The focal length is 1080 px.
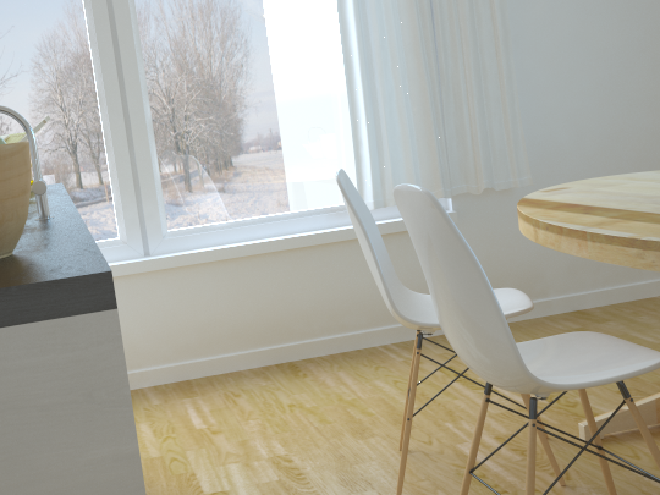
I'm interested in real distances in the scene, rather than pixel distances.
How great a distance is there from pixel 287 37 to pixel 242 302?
1160 millimetres

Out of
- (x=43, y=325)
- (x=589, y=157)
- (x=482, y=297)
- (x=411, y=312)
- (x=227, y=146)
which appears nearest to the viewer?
(x=43, y=325)

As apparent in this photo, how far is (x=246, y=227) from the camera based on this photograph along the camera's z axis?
4.68 m

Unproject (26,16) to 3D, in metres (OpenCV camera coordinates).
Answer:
(-1.25, -0.95, 4.39)

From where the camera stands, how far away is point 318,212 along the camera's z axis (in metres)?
4.77

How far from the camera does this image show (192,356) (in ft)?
15.1

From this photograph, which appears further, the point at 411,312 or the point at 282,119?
the point at 282,119

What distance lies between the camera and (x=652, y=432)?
129 inches

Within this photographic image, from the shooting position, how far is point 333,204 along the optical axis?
15.8 feet

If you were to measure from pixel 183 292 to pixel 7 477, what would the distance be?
11.5 feet

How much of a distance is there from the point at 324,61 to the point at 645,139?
1539 mm

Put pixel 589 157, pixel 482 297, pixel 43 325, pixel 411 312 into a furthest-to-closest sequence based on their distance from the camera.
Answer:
pixel 589 157
pixel 411 312
pixel 482 297
pixel 43 325

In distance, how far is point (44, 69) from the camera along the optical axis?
4423mm

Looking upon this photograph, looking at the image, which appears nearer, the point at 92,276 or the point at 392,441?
the point at 92,276

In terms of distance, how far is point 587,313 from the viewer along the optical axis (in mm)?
4967

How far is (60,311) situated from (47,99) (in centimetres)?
354

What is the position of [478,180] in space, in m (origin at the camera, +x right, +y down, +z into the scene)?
(0.64, -0.29, 4.75)

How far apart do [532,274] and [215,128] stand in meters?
1.58

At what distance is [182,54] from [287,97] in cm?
49

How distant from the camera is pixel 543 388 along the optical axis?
2.17m

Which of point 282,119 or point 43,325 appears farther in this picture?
point 282,119

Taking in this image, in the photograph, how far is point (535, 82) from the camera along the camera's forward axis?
4897 mm

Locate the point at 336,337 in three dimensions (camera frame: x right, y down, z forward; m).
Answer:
(0.03, 0.40, 4.76)
